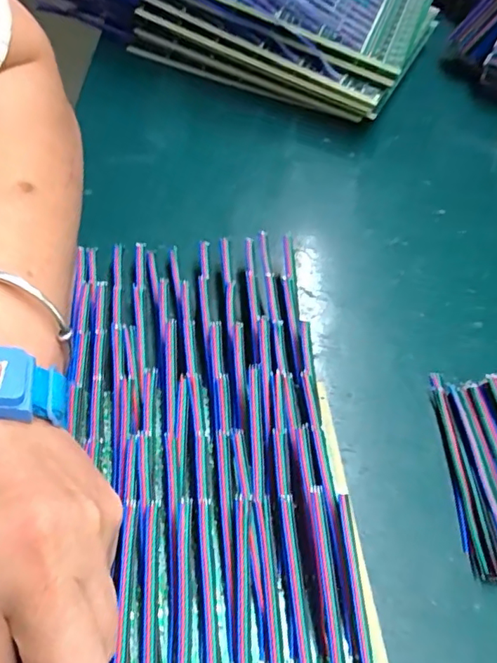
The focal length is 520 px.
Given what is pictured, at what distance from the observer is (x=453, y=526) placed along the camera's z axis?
0.24 m

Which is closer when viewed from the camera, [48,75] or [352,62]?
[48,75]

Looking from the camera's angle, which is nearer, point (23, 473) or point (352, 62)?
point (23, 473)

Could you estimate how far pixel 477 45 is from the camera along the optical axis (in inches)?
20.06

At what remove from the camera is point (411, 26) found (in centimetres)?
52.1

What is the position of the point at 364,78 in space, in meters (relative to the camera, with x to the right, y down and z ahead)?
(0.082, -0.180, 0.420)

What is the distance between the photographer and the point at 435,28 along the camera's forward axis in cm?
54.6

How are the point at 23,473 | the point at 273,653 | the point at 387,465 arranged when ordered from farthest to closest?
the point at 387,465
the point at 273,653
the point at 23,473

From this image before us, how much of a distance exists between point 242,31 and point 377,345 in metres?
0.26

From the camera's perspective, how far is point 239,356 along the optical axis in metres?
0.27

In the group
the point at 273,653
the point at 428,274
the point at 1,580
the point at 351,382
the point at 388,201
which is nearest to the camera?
the point at 1,580

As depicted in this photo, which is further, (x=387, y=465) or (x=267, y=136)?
(x=267, y=136)

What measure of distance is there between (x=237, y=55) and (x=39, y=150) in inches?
8.87

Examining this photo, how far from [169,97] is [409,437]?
0.34 m

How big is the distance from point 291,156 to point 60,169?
0.652 feet

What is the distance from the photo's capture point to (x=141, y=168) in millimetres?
386

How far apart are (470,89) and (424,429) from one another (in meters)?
0.35

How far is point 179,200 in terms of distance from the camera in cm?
37.6

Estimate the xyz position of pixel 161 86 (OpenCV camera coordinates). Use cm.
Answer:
(-7.4, -19.7, 45.6)

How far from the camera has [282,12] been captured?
1.378 ft

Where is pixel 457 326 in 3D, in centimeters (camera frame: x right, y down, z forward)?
(12.2, 0.0, 32.4)

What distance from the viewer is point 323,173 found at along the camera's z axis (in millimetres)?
403

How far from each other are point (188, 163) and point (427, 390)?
0.23 metres
